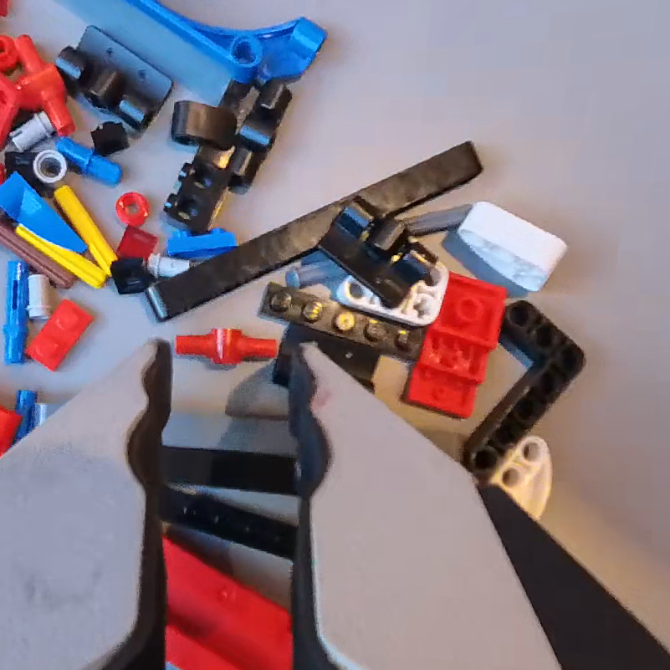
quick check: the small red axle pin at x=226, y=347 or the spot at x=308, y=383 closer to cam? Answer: The spot at x=308, y=383 is closest.
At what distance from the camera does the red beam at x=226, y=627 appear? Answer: Somewhere near 15.0 centimetres.
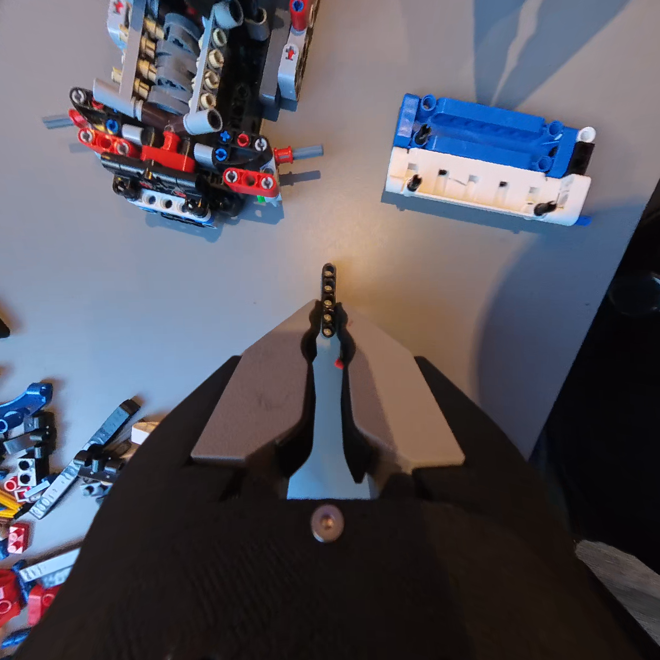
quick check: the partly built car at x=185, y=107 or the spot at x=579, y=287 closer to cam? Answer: The partly built car at x=185, y=107 is closest.
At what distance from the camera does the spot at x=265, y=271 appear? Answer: Somewhere near 15.4 centimetres.
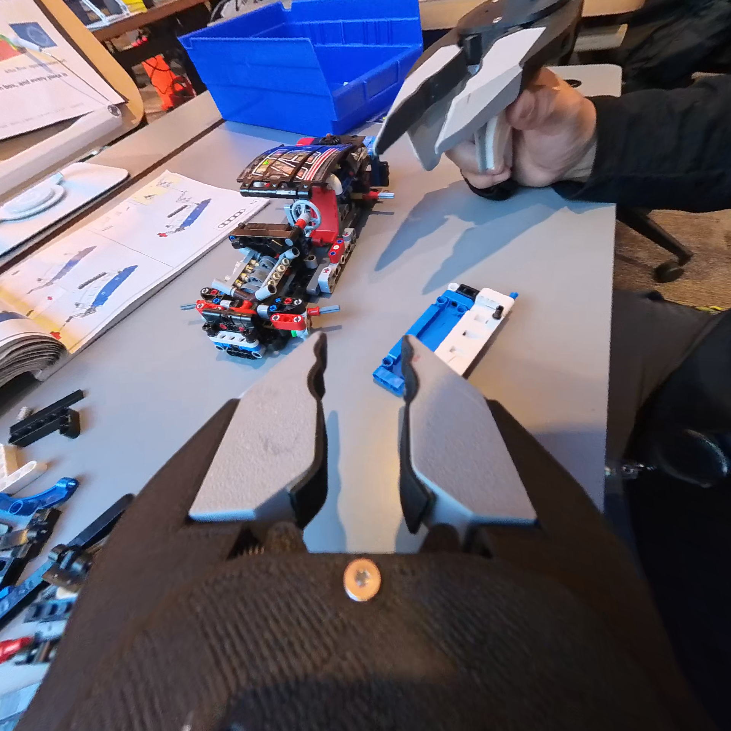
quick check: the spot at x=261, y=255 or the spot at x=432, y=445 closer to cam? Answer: The spot at x=432, y=445 is closest.
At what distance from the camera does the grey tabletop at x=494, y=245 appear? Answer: Somewhere near 26.1 centimetres.
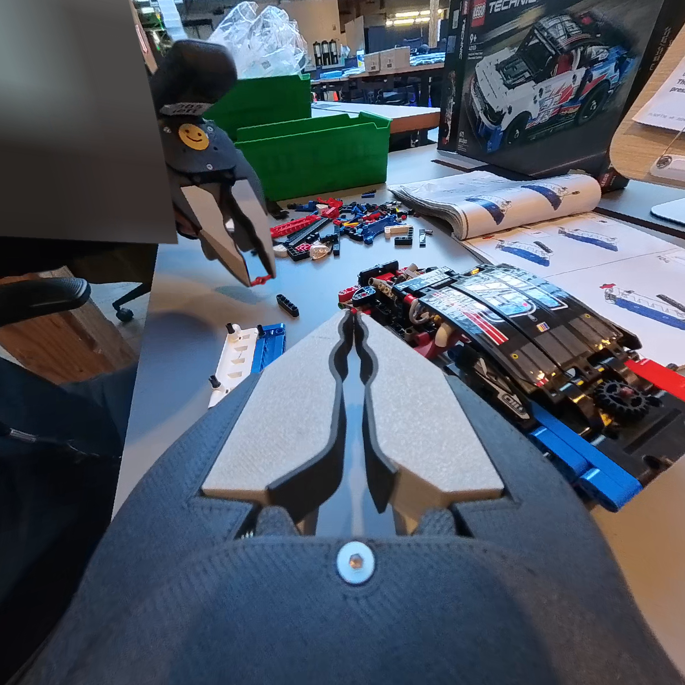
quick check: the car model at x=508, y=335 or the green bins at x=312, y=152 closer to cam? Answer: The car model is closest.
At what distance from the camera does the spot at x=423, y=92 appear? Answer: Somewhere near 288.2 centimetres.
